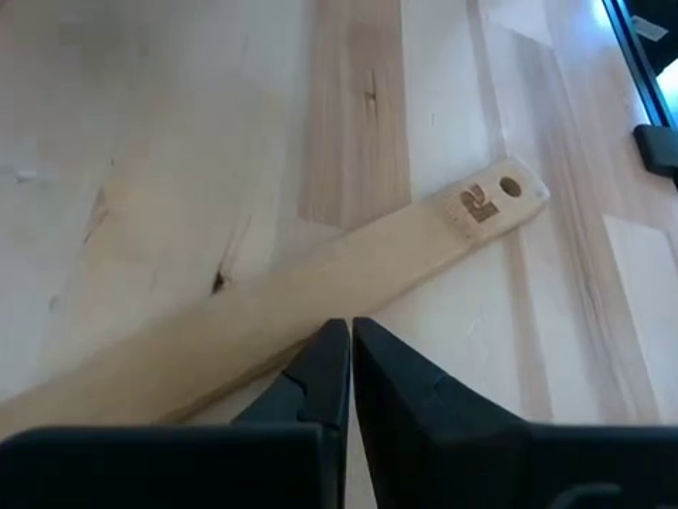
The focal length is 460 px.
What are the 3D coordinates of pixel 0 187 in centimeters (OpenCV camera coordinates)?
(-8.0, -1.6, 10.3)

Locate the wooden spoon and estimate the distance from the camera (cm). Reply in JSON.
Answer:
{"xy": [281, 303], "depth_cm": 11.4}

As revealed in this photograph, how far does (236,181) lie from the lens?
0.423 feet

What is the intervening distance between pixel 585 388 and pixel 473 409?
0.100 metres

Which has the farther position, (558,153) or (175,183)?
(558,153)

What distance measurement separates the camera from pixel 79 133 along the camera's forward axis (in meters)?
0.117

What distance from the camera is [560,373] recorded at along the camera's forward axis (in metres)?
0.143

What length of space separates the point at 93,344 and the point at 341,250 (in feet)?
0.217

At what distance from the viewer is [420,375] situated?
7.5cm

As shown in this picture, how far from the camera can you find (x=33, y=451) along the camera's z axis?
0.033 metres

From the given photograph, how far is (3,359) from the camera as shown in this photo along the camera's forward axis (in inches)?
3.46

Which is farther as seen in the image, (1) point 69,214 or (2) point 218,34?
(2) point 218,34

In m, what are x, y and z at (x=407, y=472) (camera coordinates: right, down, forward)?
(0.010, 0.031, 0.066)

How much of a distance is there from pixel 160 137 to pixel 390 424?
0.325 ft

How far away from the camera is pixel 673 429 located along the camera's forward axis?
38mm

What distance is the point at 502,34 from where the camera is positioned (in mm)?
223

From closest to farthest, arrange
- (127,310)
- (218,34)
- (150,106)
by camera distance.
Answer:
(127,310) → (150,106) → (218,34)

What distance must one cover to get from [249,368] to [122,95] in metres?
0.086
